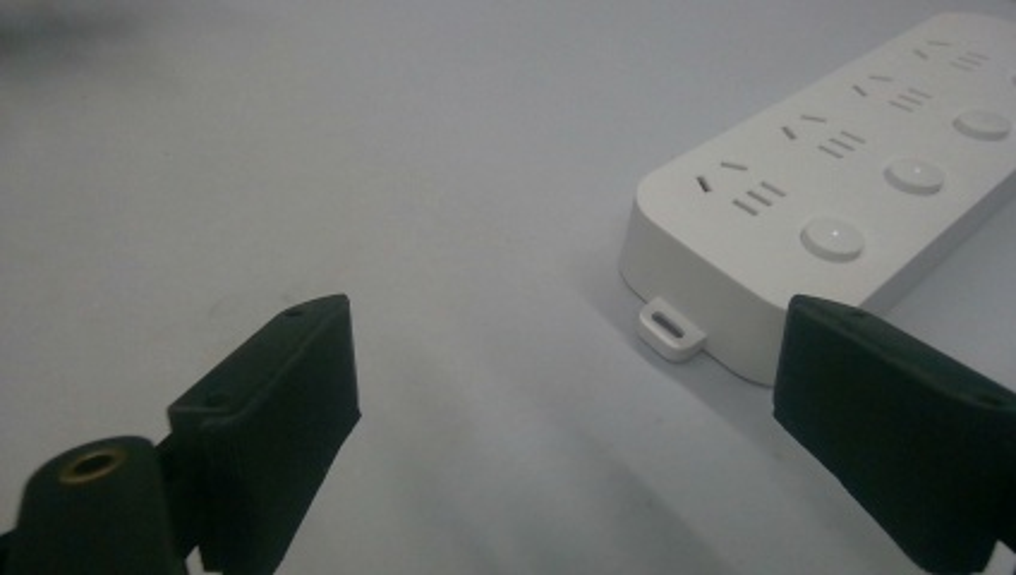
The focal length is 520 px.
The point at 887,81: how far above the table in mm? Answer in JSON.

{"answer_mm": 32}

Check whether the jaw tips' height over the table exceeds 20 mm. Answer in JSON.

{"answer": true}

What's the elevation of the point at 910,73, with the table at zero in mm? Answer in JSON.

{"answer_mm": 32}

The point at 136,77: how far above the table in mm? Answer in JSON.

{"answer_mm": 0}

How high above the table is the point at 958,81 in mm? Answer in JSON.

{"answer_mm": 32}

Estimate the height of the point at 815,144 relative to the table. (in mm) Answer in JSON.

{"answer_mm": 32}

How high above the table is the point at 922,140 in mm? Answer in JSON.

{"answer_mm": 32}

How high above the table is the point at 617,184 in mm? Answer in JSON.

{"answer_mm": 0}

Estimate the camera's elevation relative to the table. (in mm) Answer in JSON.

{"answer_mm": 128}

